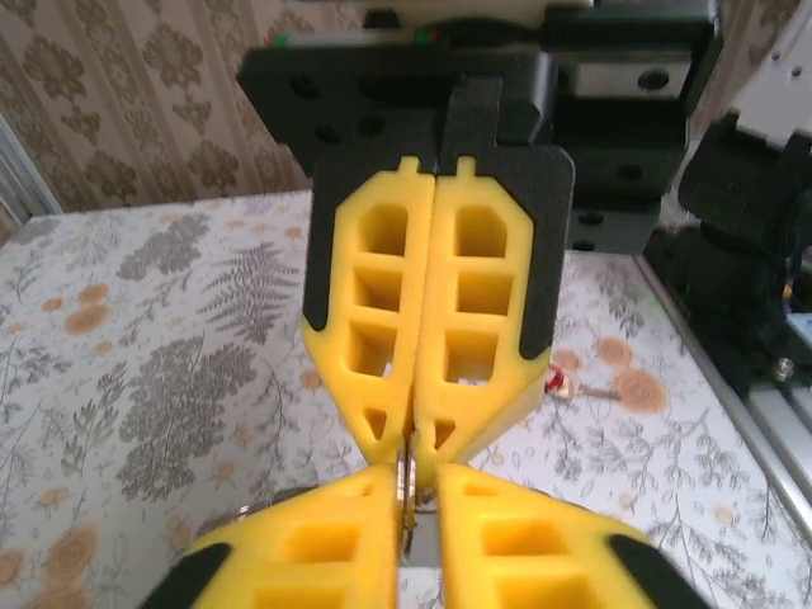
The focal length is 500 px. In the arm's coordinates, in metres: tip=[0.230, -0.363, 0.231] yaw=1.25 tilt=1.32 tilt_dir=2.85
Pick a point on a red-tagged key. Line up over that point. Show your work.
Red-tagged key: pixel (558, 378)
Where the gripper would land: (419, 486)
Offset right in the picture: about 0.087 m
Offset up in the picture: about 0.199 m
Picture right, in the arm's axes = (cos(yaw), sin(yaw)) = (cos(1.25), sin(1.25)) = (0.315, 0.949)
Picture up, in the arm's axes = (-sin(yaw), cos(yaw)) = (-0.949, 0.315)
Move = offset right * picture right + offset up * picture up = 0.087 * (0.315, 0.949) + 0.199 * (-0.949, 0.315) = (-0.161, 0.145) m
Target = tip + move = (0.230, -0.363) + (-0.161, 0.145) = (0.069, -0.218) m
Length of the move = sqrt((-0.161)^2 + 0.145^2) = 0.217 m
Lined up already (within 0.02 m)? 0.217 >= 0.02, so no
